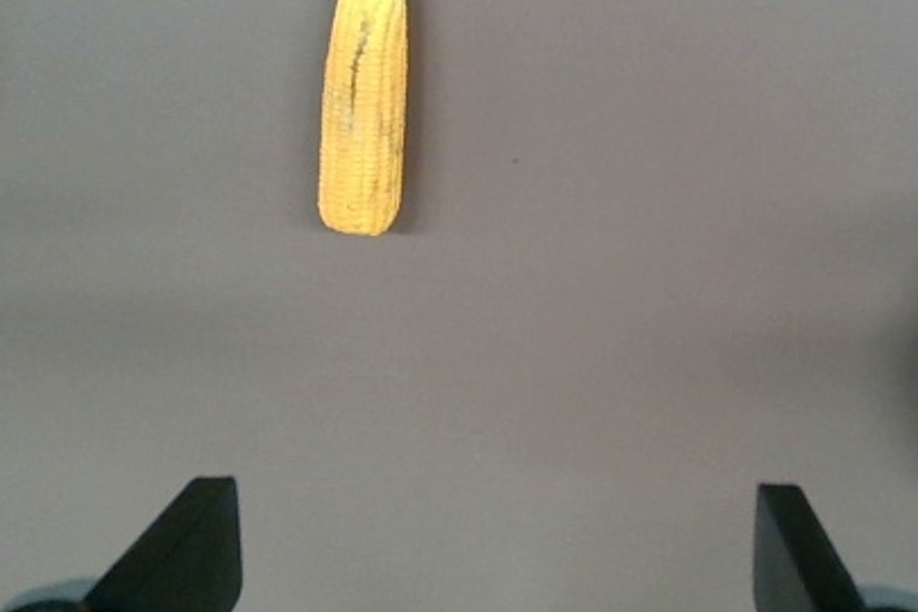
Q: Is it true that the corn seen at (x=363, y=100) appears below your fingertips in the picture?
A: no
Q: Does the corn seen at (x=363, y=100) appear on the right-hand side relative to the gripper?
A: no
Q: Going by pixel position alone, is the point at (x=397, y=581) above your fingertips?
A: no
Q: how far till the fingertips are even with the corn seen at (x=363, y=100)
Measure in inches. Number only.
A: 14.0
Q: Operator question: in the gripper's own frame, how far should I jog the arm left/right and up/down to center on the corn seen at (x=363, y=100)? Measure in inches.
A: 4.0 left; 2.7 up
